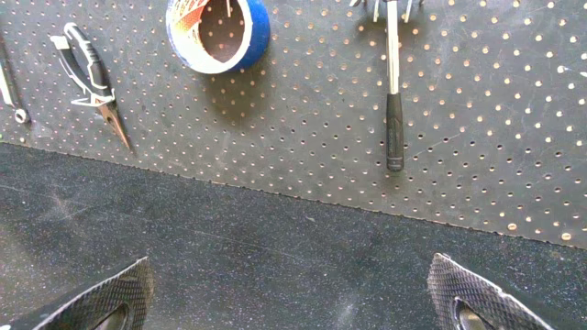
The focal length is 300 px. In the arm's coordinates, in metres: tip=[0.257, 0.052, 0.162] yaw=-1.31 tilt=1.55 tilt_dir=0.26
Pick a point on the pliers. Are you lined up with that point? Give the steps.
Pliers: at (94, 86)
Going straight down, the gripper lands: below the picture
Gap right in the picture ≈ -0.274 m
Gap up in the picture ≈ 0.333 m
Picture right, in the arm's axes = (cos(yaw), sin(yaw)) = (cos(-1.31), sin(-1.31)) = (0.258, -0.966)
Picture up, in the arm's axes = (-sin(yaw), cos(yaw)) = (0.966, 0.258)
Move = gap right × picture right + gap up × picture up = -0.274 × (0.258, -0.966) + 0.333 × (0.966, 0.258) = (0.251, 0.351) m
Goal = tip + move = (0.257, 0.052) + (0.251, 0.351) = (0.508, 0.403) m
Distance to move = √(0.251² + 0.351²) = 0.432 m
Lined up (within 0.02 m)? 0.432 ≥ 0.02, so no
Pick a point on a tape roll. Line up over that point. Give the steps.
Tape roll: at (211, 56)
Going straight down, the gripper lands: below the picture
Gap right in the picture ≈ -0.101 m
Gap up in the picture ≈ 0.298 m
Picture right, in the arm's axes = (cos(yaw), sin(yaw)) = (cos(-1.31), sin(-1.31)) = (0.258, -0.966)
Picture up, in the arm's axes = (-sin(yaw), cos(yaw)) = (0.966, 0.258)
Move = gap right × picture right + gap up × picture up = -0.101 × (0.258, -0.966) + 0.298 × (0.966, 0.258) = (0.262, 0.174) m
Goal = tip + move = (0.257, 0.052) + (0.262, 0.174) = (0.519, 0.226) m
Distance to move = √(0.262² + 0.174²) = 0.315 m
Lined up to begin with (within 0.02 m)? 0.315 ≥ 0.02, so no
